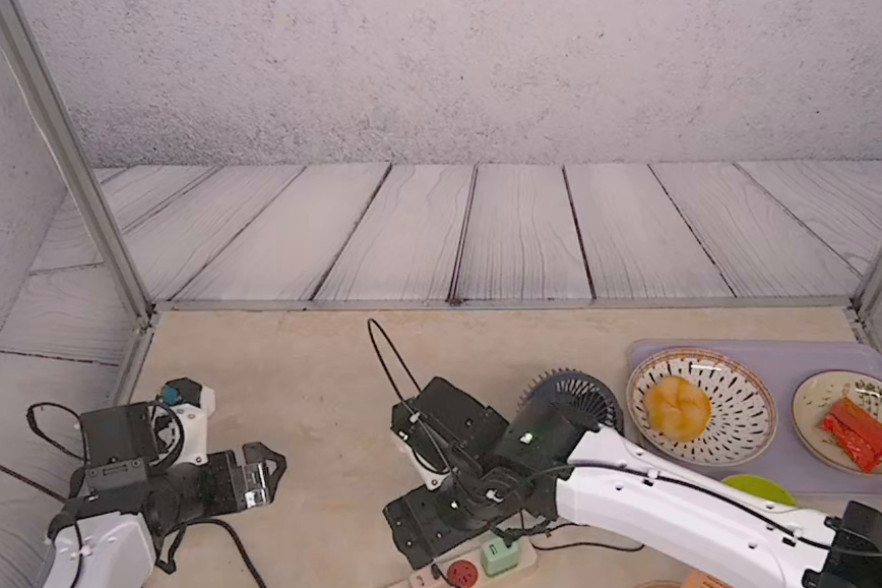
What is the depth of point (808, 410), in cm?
107.6
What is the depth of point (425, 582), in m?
0.85
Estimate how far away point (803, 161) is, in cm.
107.7
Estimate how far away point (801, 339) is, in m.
1.19
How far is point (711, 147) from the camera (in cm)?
105.8
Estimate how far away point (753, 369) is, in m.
1.10
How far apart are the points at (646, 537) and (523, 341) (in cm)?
68.1
